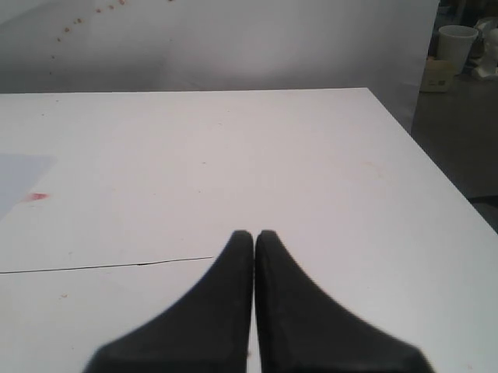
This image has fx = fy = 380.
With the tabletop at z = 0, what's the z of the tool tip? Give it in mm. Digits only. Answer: 167
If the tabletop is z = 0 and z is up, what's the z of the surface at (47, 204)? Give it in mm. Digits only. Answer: 0
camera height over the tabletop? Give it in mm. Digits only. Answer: 262
